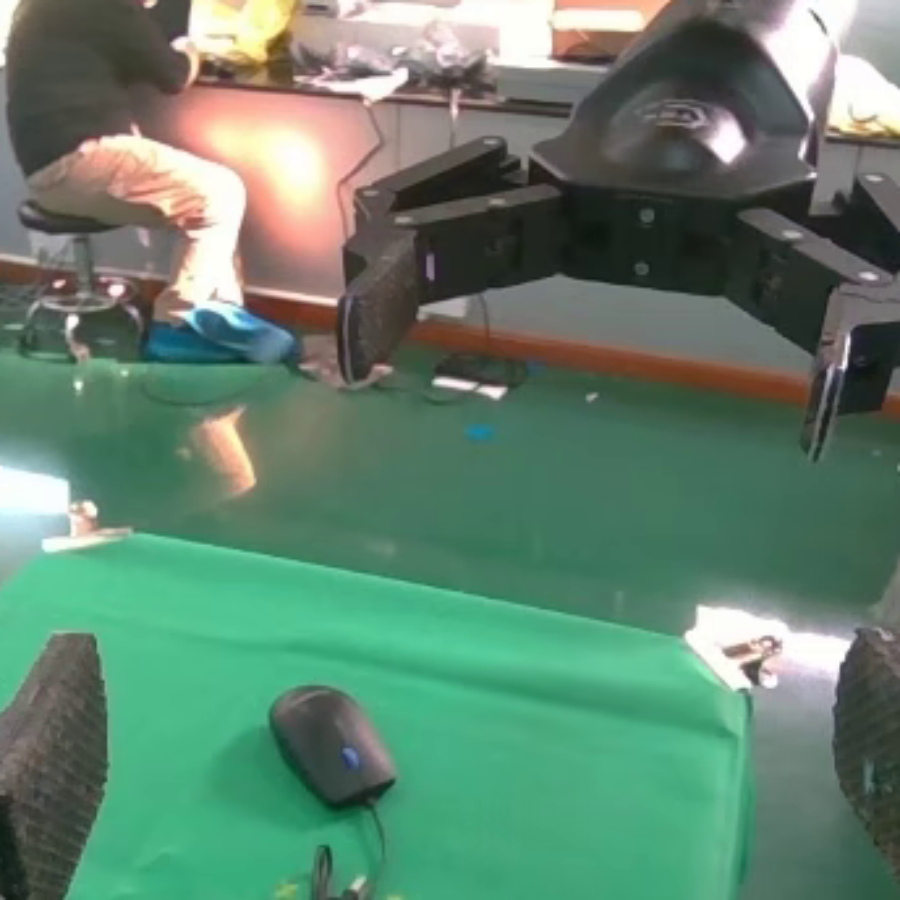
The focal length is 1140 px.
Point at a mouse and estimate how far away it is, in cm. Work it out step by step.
Pixel: (330, 746)
Edges: (291, 766), (373, 725)
Apparent size = sqrt((373 - 291)**2 + (766 - 725)**2) = 92 px
Actual size ~ 6.0 cm
Distance from the camera = focal length * actual size / apparent size = 1140 * 6.0 / 92 = 74.3 cm
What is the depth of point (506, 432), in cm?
305.8
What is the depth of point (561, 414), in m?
3.16
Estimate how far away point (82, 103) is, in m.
3.01
